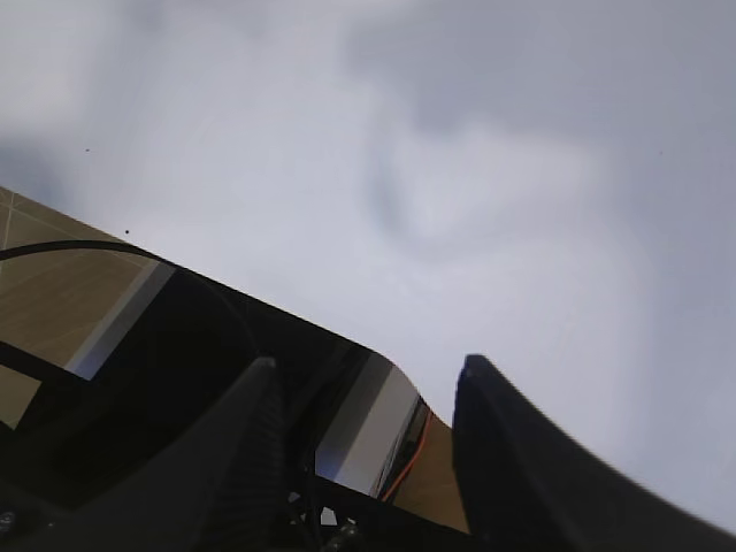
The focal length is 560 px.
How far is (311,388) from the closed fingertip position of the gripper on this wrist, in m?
0.59

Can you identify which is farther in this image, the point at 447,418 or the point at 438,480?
the point at 438,480

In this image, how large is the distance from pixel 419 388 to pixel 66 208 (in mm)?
224

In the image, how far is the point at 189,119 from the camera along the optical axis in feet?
0.97

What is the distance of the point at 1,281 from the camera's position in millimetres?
1355

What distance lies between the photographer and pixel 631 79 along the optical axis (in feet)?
0.82

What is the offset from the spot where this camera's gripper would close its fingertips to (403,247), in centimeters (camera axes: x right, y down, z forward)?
(1.8, -2.9, 16.9)

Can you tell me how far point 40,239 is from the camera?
4.247 ft

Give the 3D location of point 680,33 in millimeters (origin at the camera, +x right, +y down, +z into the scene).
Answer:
(131, -94, 241)

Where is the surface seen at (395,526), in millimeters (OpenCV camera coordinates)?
(14, 160, 337)

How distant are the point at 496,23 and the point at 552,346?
0.16 meters

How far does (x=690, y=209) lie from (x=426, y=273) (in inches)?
4.90

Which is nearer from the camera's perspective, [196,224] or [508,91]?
[508,91]

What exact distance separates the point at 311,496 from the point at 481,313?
172 mm

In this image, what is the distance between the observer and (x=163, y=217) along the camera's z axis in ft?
1.03

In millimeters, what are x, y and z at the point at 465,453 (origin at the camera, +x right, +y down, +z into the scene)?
(18, 39, 110)

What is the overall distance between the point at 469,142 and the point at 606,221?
0.07 m

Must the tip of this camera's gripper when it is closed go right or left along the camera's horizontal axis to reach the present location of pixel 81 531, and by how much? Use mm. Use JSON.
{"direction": "left", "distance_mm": 31}

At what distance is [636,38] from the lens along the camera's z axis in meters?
0.24

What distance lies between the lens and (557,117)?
259 mm

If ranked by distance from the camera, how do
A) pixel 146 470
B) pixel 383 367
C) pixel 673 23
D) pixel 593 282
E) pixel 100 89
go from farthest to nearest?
pixel 383 367 → pixel 100 89 → pixel 593 282 → pixel 673 23 → pixel 146 470

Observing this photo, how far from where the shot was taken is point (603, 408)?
0.29 m

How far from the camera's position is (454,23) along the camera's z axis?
0.26 metres

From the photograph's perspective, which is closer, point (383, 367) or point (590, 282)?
point (590, 282)

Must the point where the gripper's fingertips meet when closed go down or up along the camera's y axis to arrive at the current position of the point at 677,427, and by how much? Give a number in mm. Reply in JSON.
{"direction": "down", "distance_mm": 61}

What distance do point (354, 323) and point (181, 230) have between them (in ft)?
0.36

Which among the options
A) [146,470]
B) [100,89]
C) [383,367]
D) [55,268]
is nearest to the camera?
[146,470]
